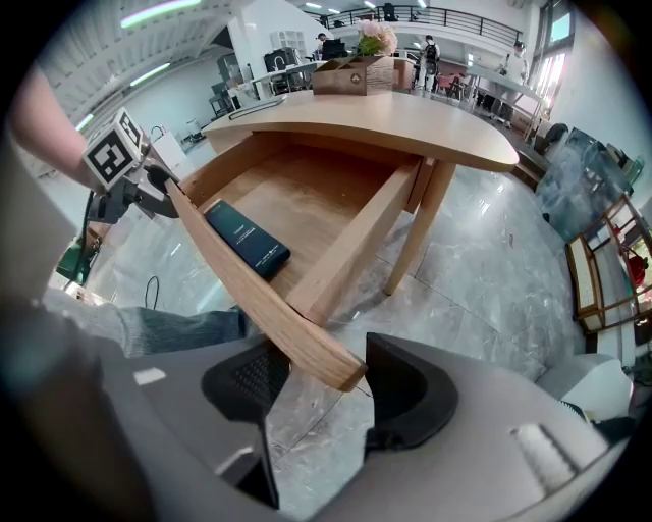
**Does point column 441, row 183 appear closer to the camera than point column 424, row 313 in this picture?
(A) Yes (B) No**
A

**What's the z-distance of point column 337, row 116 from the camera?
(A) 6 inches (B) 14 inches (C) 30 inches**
A

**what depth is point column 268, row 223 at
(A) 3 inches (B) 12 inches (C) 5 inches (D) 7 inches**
D

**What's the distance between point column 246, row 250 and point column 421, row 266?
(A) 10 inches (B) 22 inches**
B

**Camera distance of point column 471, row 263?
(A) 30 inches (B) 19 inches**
B

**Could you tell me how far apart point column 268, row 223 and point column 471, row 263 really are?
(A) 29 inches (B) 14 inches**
A

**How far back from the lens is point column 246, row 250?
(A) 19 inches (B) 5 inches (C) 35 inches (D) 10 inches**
B

